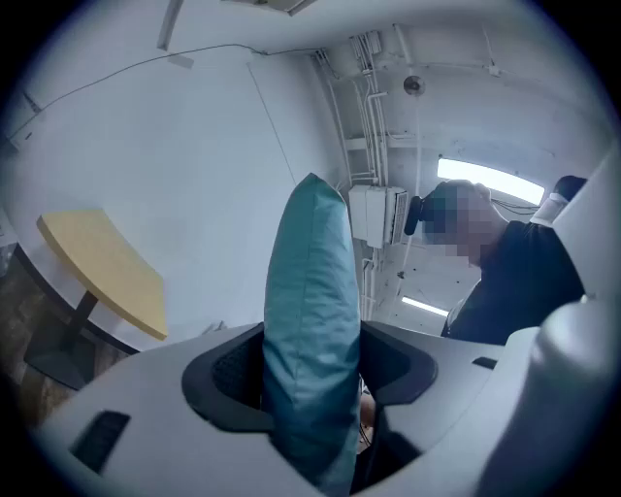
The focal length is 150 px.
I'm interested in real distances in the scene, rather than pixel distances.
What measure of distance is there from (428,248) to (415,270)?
724mm

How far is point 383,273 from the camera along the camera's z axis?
372.9 cm

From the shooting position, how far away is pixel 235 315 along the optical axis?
49.23 inches

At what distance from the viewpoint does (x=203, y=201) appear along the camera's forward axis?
2.803 ft

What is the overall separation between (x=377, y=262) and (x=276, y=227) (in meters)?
2.01

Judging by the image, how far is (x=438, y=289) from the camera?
2.68 m

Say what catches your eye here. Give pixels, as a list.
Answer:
- teal pillow (313, 290)

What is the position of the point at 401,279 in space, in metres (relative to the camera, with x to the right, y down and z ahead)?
(1.673, 0.554, 2.434)

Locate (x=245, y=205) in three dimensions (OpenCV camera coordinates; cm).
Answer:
(-52.3, -35.5, 110.4)

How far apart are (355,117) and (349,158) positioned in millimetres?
546

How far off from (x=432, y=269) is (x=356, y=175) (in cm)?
243.7

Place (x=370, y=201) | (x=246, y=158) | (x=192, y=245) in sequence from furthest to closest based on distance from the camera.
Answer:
(x=370, y=201) > (x=246, y=158) > (x=192, y=245)

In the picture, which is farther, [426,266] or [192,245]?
[426,266]

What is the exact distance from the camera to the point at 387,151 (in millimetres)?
1650

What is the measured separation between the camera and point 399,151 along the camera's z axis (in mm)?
1567

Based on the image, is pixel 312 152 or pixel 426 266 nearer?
pixel 312 152

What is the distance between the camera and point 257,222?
122.7 cm

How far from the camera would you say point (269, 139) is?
3.505ft
